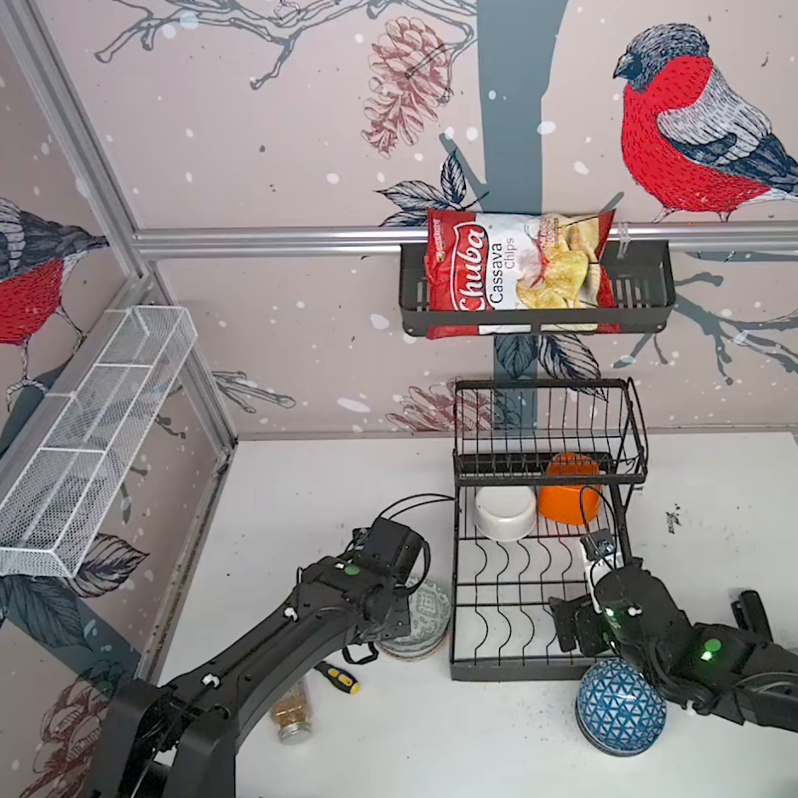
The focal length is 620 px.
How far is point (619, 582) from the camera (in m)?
0.63
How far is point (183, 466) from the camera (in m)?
1.15
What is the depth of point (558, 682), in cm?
90.6
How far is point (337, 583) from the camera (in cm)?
61.4
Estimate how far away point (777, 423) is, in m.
1.27
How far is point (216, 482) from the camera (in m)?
1.23
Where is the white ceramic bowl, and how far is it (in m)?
(499, 512), 1.022 m
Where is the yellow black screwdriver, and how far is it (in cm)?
(337, 676), 89.4 cm
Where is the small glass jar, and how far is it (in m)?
(291, 713), 0.837 m
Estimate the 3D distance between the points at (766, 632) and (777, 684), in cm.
43.0
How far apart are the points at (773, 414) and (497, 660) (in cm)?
76.4
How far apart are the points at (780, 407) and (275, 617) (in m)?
1.05
